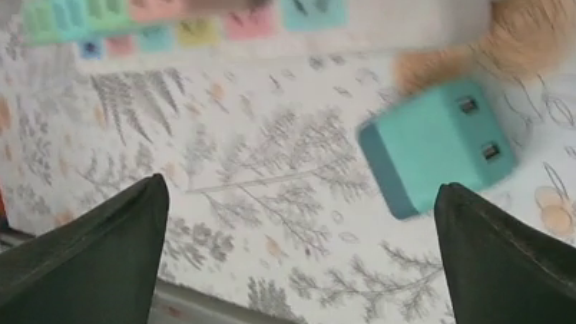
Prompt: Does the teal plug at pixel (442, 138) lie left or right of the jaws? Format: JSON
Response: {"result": "right"}

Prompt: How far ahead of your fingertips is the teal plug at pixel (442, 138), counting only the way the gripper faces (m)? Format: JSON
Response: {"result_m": 0.040}

